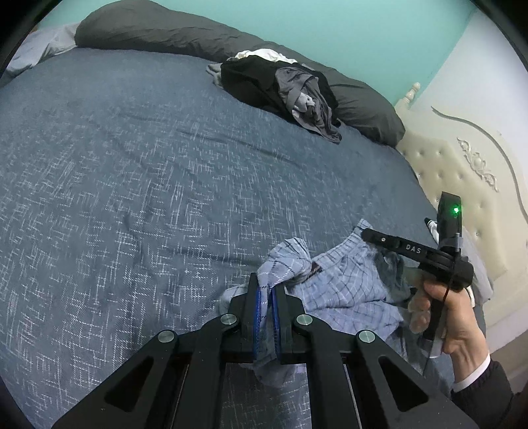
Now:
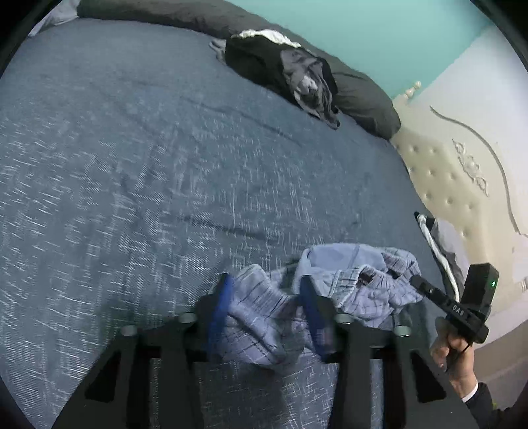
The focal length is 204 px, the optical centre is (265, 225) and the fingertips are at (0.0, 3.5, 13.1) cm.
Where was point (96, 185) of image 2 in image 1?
[101, 224]
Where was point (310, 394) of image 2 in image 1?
[306, 411]
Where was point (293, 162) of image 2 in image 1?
[291, 185]
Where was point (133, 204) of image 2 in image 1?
[134, 240]
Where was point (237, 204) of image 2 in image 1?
[231, 234]
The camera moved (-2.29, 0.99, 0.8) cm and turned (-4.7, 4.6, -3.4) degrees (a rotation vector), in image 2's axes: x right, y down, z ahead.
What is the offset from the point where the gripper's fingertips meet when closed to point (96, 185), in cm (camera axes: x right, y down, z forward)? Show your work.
Match in image 1: (101, 224)
Lens distortion: too large to triangulate
Depth ≈ 11.5 cm
Right of the camera ≈ -13.0 cm
Down from the camera ≈ -3.1 cm
From the fingertips = (right, down, depth) − fingertips = (-13.0, -3.1, 11.5) − (0.0, 3.5, 13.1) = (-13.0, -6.6, -1.6) cm
Is that point where the fingertips would close? no
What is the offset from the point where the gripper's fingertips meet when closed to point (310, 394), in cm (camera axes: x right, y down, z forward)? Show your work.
Match in image 1: (306, 411)
Lens distortion: too large to triangulate
Depth ≈ 12.9 cm
Right of the camera ≈ 3.9 cm
Down from the camera ≈ 14.8 cm
From the fingertips = (right, down, depth) − fingertips = (3.9, 14.8, 12.9) − (0.0, 3.5, 13.1) = (3.9, 11.3, -0.2) cm
Is that point where the fingertips would close? no
